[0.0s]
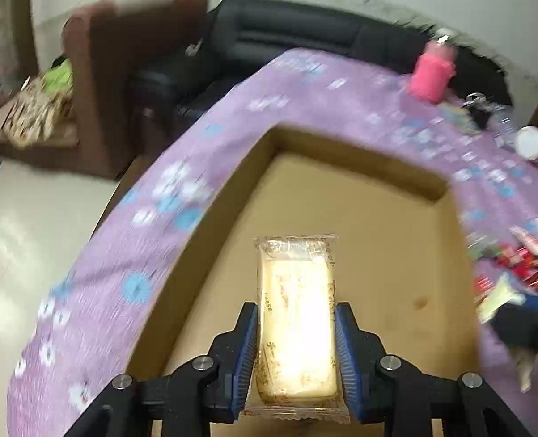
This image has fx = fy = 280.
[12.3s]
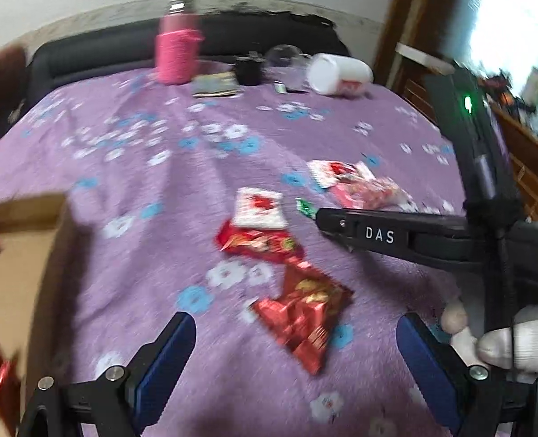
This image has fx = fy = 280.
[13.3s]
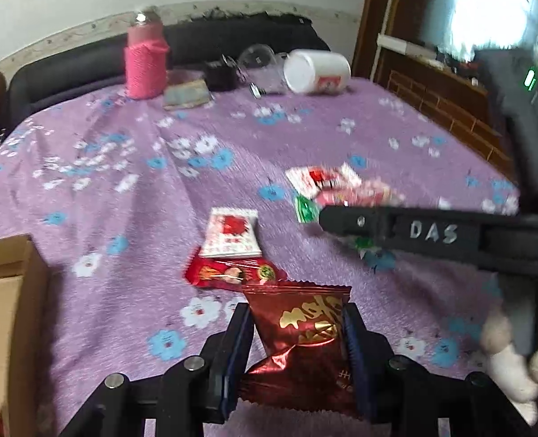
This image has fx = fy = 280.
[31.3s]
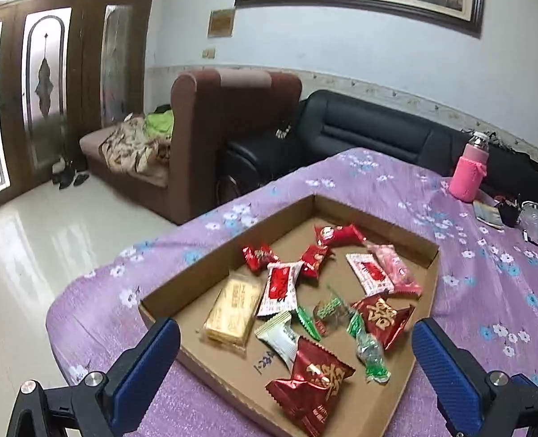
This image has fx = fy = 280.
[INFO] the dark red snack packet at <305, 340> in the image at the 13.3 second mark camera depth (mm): 98
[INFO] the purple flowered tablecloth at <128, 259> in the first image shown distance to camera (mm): 190
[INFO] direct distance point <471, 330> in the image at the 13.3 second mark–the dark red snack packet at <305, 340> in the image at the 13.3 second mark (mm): 156
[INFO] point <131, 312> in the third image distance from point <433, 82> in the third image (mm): 1249
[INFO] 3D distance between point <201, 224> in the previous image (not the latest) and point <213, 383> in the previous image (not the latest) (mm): 164
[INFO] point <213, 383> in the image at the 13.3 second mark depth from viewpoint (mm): 66
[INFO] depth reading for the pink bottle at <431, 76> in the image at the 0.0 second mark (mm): 475
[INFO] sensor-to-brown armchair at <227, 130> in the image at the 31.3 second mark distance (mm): 1482
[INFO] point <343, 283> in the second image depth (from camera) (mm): 198
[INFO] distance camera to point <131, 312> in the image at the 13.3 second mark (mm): 160
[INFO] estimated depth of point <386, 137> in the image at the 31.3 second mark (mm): 1488
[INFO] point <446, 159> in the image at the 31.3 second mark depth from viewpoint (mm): 1298
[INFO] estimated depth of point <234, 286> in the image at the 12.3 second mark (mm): 187
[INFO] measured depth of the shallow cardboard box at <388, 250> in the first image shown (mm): 227
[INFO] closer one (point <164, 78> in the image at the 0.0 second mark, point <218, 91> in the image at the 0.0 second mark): point <164, 78> in the image at the 0.0 second mark
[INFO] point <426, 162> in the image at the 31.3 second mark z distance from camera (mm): 1363
